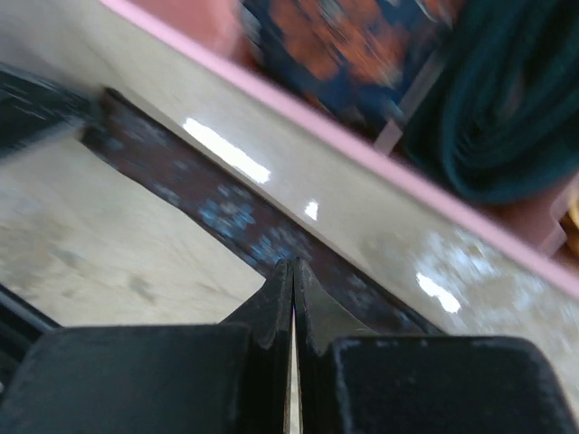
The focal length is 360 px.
What's the camera's distance to the point at (x=108, y=258)?
A) 23.7 cm B) 40.7 cm
Answer: A
Work out how far the point at (x=122, y=123) is from the camera's viewpoint.
A) 20.4 cm B) 12.9 cm C) 8.2 cm
Answer: A
Distance from the point at (x=122, y=123) to the point at (x=263, y=99)?
A) 5.8 cm B) 8.8 cm C) 20.5 cm D) 13.4 cm
Answer: D
The point at (x=35, y=320) is how far from the camera?
A) 12.3 cm B) 38.6 cm C) 18.0 cm D) 26.4 cm
Answer: D
Could you tell me how far apart the point at (x=413, y=149) and the point at (x=497, y=268) really are?
A) 19.8 cm B) 10.8 cm
Answer: B
